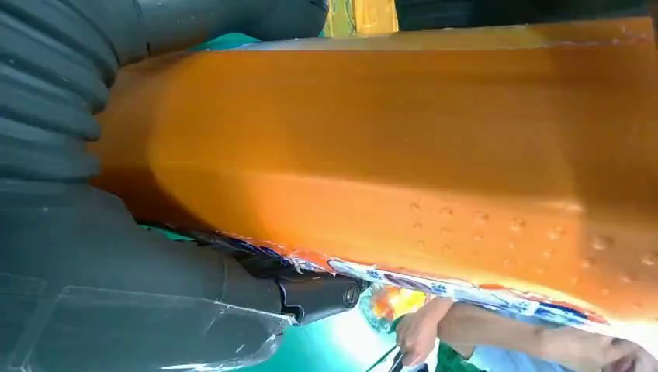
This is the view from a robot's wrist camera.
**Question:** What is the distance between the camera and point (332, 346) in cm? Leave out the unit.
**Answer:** 58.9

